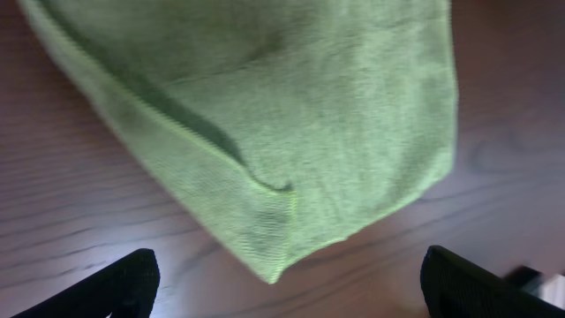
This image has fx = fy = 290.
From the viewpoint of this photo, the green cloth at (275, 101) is 201 mm away.
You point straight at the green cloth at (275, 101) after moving 6 mm left and 21 mm up.
